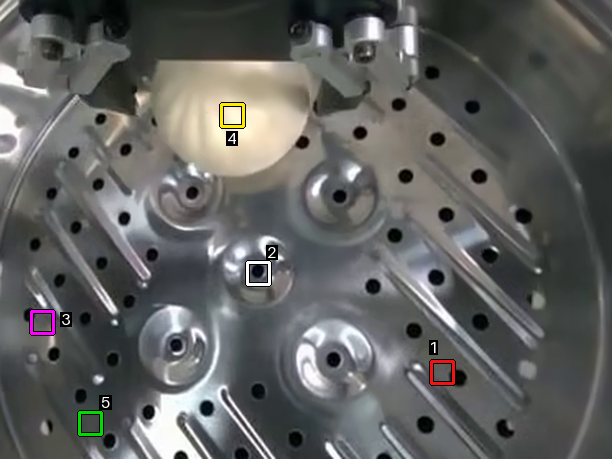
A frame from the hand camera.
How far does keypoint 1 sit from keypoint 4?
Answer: 6 inches
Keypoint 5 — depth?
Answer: 8 inches
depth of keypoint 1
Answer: 8 inches
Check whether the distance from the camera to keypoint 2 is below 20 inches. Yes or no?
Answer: yes
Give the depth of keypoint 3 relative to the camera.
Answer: 9 inches
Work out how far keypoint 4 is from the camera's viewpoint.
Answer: 9 inches
